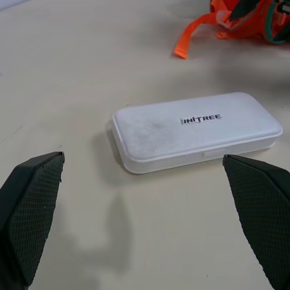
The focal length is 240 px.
(1) Find out if the point at 237,124 is farther than 9 centimeters from the camera
Solution: Yes
(2) Ranking the point at 83,146 and the point at 18,183 by distance from the camera, which comes out farther?
Solution: The point at 83,146
(3) Depth ordering question: the point at 281,232 in front of the white box at 195,128 relative to the camera?
Solution: Yes
(4) Can you tell how far the point at 261,187 is from the camera in centimetres?
Solution: 7.9 centimeters
(5) How far does the point at 267,126 lie from the point of view of this shot in centimetres?
Solution: 22.8 centimeters
